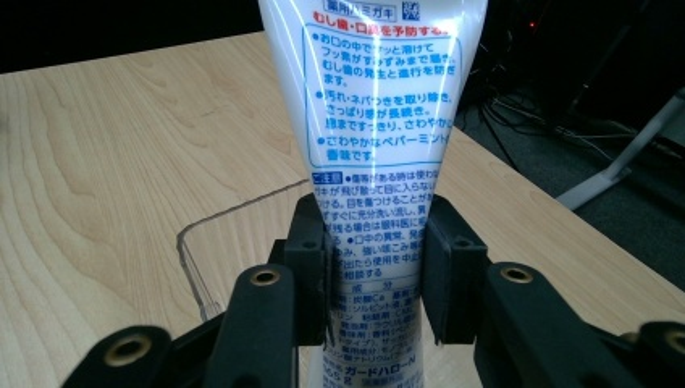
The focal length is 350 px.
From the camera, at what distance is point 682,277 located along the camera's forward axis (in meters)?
1.08

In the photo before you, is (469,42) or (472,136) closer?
(469,42)

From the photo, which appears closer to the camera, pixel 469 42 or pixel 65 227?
pixel 469 42

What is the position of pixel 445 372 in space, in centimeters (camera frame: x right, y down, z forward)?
(6.1, 10.6, 20.7)

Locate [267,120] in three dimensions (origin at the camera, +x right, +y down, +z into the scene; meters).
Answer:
(-0.076, -0.075, 0.358)

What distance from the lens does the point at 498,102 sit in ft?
5.39

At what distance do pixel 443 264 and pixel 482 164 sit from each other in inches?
11.99

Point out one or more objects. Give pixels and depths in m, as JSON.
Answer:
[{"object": "white toothpaste tube", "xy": [375, 122], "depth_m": 0.076}]

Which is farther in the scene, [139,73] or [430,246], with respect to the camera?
[139,73]

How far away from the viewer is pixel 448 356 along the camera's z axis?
0.21 metres

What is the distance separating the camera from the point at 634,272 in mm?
278

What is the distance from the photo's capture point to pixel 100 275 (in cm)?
22.7

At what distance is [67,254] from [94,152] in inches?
4.16

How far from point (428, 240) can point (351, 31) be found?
49 millimetres

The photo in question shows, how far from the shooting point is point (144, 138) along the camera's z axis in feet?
1.05

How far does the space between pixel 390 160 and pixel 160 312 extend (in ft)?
0.66

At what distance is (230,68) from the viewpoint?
42.0 centimetres

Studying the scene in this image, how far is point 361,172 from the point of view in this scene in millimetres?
78
